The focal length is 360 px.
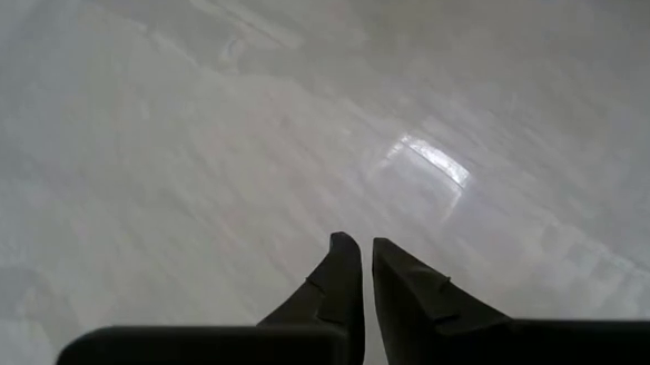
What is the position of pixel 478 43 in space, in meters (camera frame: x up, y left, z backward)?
(0.066, -0.073, -0.169)

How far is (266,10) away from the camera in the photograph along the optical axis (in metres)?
0.20

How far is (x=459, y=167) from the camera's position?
0.518 feet

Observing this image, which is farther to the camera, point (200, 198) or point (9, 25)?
point (9, 25)

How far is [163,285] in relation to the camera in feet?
0.60

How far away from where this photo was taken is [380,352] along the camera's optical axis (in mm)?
149

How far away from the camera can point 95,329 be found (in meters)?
0.19

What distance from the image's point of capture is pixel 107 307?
7.38 inches

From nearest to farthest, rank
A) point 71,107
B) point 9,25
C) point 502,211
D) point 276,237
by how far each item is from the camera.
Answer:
point 502,211 < point 276,237 < point 71,107 < point 9,25

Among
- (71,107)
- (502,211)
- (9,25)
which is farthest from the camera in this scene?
(9,25)

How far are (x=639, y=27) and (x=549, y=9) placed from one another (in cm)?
3.6

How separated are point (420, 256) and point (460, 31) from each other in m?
0.11

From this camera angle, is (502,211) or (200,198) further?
(200,198)

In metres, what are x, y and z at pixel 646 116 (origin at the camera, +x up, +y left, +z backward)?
(0.027, -0.132, -0.144)

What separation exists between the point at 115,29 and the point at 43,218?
0.408ft

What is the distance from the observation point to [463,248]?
150 mm

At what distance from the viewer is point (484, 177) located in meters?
0.15

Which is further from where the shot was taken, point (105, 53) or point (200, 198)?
point (105, 53)

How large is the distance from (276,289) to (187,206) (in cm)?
6.6

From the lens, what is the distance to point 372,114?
174mm

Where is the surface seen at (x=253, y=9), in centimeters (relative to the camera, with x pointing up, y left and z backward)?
(9.9, 4.1, -20.7)

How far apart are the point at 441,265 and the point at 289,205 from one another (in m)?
0.07

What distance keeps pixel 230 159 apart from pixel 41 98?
0.15 m
